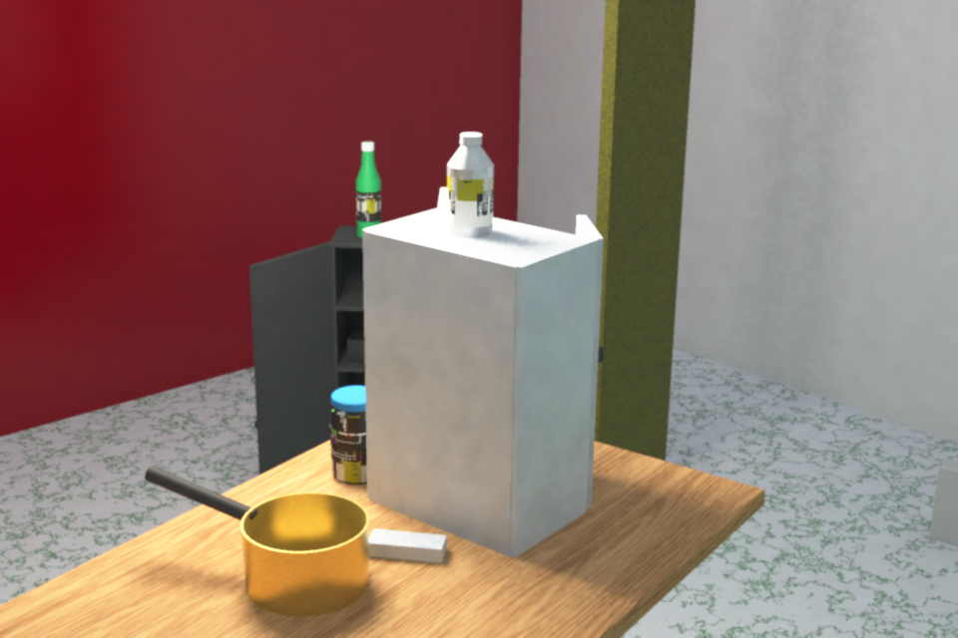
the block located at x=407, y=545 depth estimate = 1.8m
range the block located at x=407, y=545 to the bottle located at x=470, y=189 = 0.5m
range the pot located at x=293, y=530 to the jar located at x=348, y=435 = 0.2m
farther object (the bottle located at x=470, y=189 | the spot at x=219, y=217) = The spot at x=219, y=217
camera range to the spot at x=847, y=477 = 3.8m
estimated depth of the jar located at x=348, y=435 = 2.0m
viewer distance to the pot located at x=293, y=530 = 1.8m
